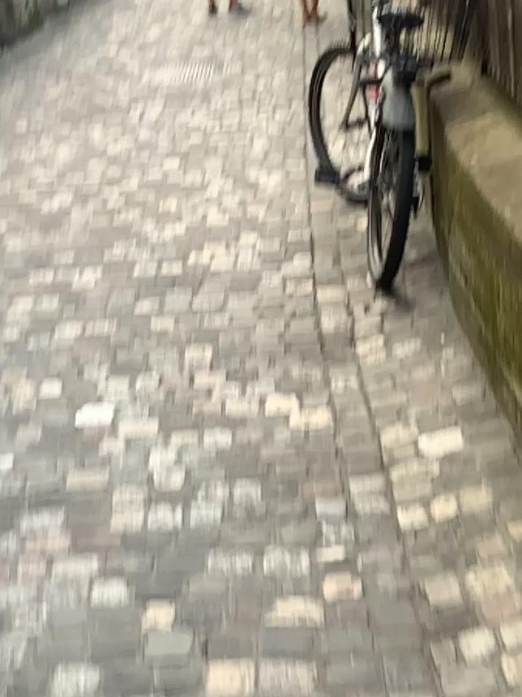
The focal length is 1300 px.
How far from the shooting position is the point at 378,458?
10.5ft

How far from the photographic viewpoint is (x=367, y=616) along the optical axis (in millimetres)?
2586

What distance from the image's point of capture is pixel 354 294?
432 cm

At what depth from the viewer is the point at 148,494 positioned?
3140 mm

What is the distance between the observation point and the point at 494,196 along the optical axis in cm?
312

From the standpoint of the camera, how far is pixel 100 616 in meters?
2.65

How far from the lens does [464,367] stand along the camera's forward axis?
3.64 metres

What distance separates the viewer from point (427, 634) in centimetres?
250

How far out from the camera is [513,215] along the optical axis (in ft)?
9.66
